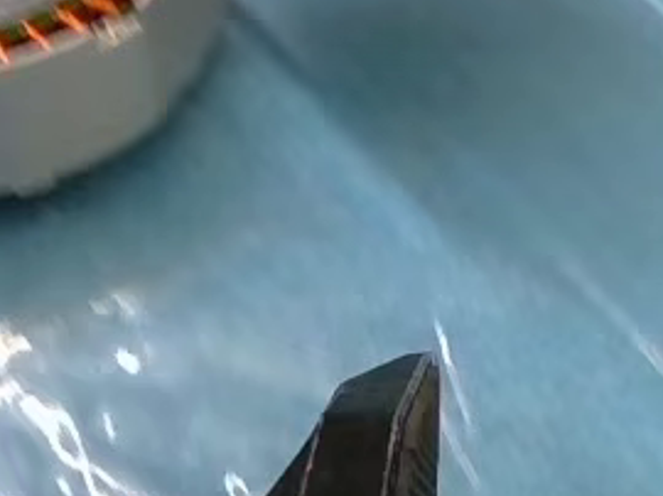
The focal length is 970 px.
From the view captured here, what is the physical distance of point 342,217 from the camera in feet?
0.593

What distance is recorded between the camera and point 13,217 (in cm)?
18.0

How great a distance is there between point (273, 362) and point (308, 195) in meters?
0.037

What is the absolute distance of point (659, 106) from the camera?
0.201 meters

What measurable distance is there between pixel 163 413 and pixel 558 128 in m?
0.097

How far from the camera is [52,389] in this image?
0.157 m

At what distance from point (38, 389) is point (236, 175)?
0.177 feet

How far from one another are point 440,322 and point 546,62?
2.84 inches

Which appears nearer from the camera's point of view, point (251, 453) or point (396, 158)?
point (251, 453)

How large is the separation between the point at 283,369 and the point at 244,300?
0.015m

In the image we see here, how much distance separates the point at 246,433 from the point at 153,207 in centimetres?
5.0

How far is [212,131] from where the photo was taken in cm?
19.3

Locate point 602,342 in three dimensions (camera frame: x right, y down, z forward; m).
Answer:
(0.047, 0.017, 0.165)

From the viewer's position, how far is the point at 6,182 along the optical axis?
164 mm

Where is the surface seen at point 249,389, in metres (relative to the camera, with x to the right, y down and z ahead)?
(-0.013, 0.023, 0.157)

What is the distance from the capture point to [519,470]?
14.9 cm

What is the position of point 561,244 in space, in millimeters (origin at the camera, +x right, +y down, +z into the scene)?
(43, -1, 178)

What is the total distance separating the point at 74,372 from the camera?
159 mm

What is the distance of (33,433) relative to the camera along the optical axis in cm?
15.2
